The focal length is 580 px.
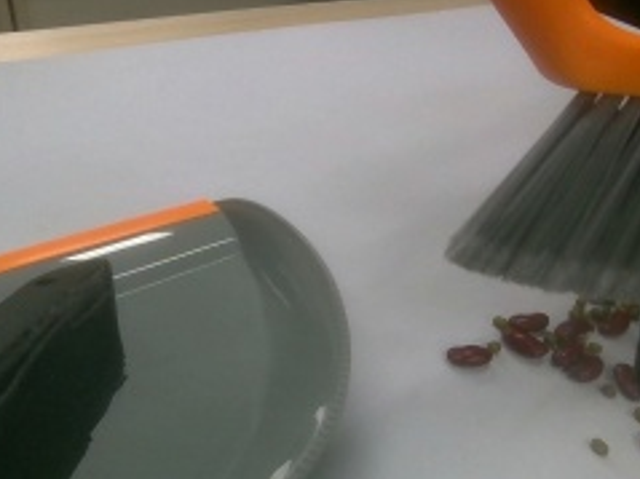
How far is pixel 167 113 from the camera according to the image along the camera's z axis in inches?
12.77

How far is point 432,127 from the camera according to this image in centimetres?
35.4

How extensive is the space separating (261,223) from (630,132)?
13.4 centimetres

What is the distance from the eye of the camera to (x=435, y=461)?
0.18m

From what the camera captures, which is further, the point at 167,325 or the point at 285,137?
the point at 285,137

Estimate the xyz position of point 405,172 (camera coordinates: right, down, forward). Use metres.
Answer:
(0.045, -0.035, 0.309)

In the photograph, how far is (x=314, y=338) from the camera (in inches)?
8.11

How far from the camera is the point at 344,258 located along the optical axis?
0.25 metres

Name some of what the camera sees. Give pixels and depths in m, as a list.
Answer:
- grey dustpan (207, 367): 0.191 m

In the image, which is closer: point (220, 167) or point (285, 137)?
point (220, 167)

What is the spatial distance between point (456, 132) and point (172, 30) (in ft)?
0.83

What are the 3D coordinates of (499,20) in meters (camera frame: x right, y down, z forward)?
(0.170, -0.209, 0.554)

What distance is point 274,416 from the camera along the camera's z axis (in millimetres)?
181

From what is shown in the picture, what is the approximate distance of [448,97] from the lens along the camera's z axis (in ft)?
1.29

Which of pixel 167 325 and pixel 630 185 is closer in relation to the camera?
pixel 630 185

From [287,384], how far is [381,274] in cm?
7.1

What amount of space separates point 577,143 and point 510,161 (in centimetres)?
16.7

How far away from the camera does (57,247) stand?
223 mm
